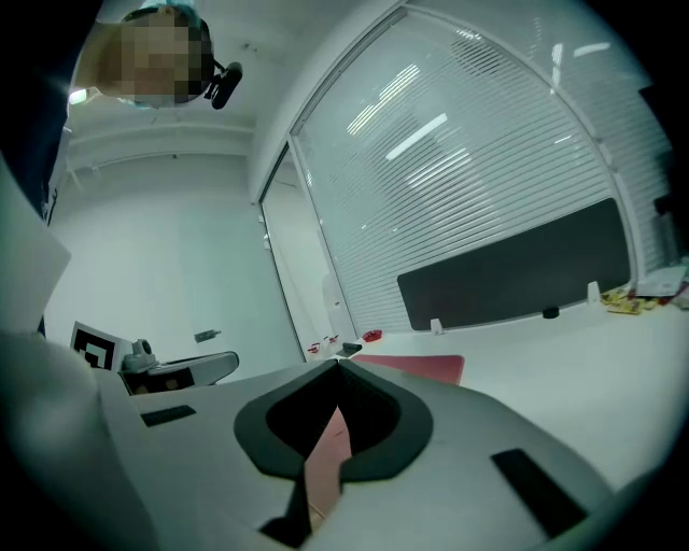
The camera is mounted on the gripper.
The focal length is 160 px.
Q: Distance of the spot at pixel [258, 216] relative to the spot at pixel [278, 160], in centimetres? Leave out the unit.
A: 69
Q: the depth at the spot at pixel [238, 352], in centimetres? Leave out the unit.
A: 121
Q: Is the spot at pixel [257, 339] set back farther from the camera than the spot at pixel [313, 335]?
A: No
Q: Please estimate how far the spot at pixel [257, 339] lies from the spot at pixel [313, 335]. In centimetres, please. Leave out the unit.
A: 79
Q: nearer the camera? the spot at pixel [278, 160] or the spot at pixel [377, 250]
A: spot at pixel [377, 250]
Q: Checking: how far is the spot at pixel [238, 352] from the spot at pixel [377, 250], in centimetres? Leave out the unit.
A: 142
